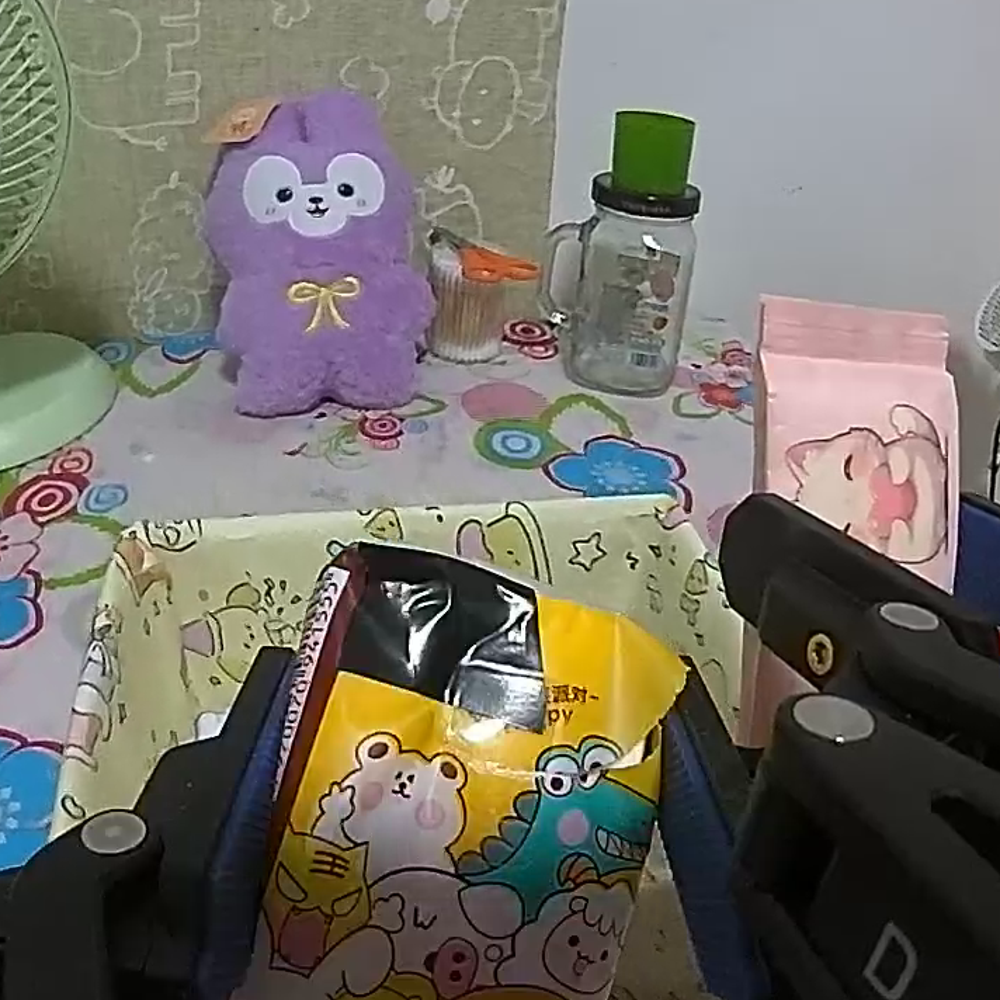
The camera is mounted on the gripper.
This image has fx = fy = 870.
Query: Imagine wiping the image blank with a sideways stroke beginning at the right border. Does the purple plush toy vanish ahead of the centre point?
Result: no
Query: Would a gripper entering from the right border of the photo reach the purple plush toy sooner than one entering from the left border?
Result: no
